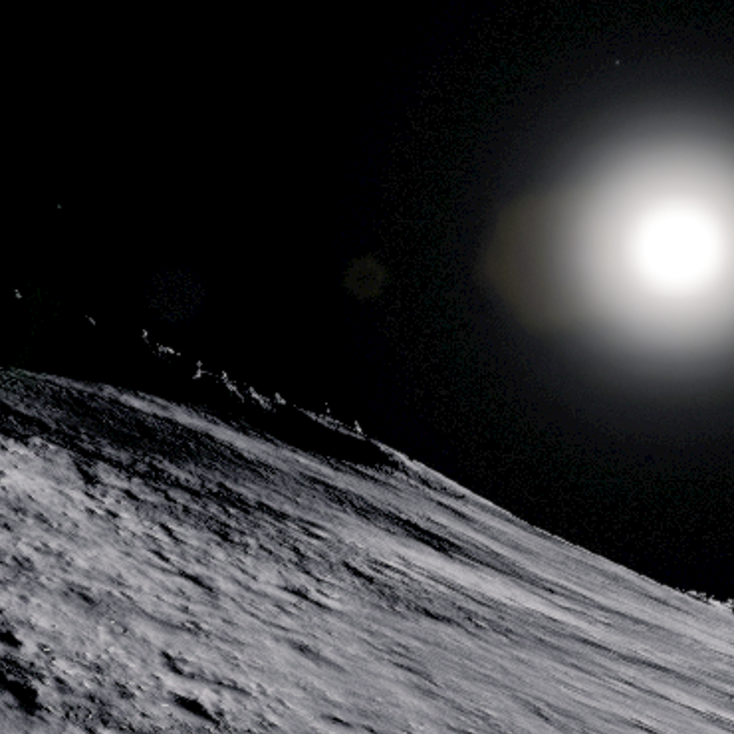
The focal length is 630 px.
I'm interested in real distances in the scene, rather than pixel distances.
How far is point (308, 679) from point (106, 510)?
11.3 m

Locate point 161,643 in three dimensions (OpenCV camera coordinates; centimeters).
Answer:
(-294, 385, 912)

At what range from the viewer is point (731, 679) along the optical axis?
28076 millimetres

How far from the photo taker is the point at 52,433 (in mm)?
30547

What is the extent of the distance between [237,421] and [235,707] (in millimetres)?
56964

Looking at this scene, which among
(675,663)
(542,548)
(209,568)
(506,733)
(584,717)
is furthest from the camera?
(542,548)

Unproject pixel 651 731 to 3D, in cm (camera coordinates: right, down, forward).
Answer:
(522, 681, 1389)

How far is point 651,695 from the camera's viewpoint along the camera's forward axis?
727 inches

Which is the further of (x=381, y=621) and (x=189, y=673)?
(x=381, y=621)

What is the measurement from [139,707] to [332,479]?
43.6 metres

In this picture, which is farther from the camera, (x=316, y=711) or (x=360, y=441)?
(x=360, y=441)

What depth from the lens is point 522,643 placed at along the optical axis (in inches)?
770

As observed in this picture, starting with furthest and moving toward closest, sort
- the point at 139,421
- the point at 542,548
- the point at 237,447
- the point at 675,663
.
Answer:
the point at 542,548 → the point at 237,447 → the point at 139,421 → the point at 675,663

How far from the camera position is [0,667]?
6.61m

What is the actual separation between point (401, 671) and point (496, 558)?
111 feet

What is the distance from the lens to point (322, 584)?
18.4 meters

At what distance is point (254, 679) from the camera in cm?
897

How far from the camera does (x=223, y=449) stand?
43.0 meters

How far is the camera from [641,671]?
72.1 ft

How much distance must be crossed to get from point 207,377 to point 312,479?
3255cm

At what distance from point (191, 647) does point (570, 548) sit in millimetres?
76746

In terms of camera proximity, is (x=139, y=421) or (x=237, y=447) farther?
(x=237, y=447)

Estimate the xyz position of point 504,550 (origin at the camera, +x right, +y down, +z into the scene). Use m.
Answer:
(9.53, 13.16, 50.18)
